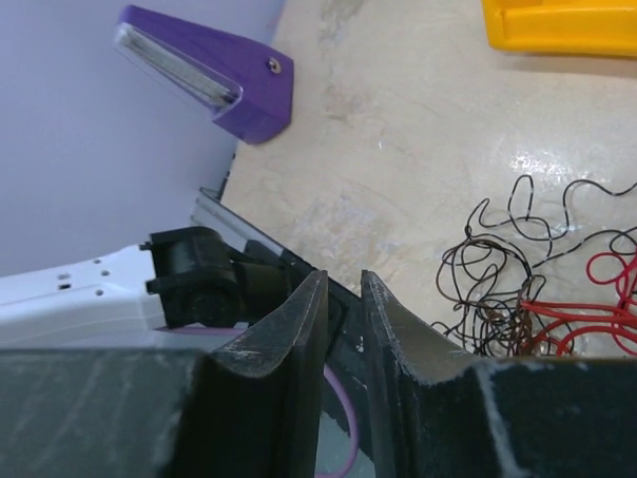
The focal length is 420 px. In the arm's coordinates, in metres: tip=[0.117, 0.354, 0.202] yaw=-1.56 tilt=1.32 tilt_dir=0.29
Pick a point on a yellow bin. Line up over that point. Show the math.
Yellow bin: pixel (589, 13)
Spot straight below the gripper: (551, 320)
Error right in the image ≈ 0.068 m
Error up in the image ≈ 0.168 m
Image right, in the arm's axes = (cos(yaw), sin(yaw)) = (cos(-1.56), sin(-1.56)) = (0.011, -1.000)
Image up, in the arm's axes = (-sin(yaw), cos(yaw)) = (1.000, 0.011)
Move = error right × image right + error up × image up = 0.068 × (0.011, -1.000) + 0.168 × (1.000, 0.011) = (0.169, -0.066) m
Goal = tip + move = (0.117, 0.354) + (0.169, -0.066) = (0.286, 0.288) m
Length of the move = √(0.169² + (-0.066)²) = 0.181 m
Already lined up (within 0.02 m)? 0.181 ≥ 0.02, so no
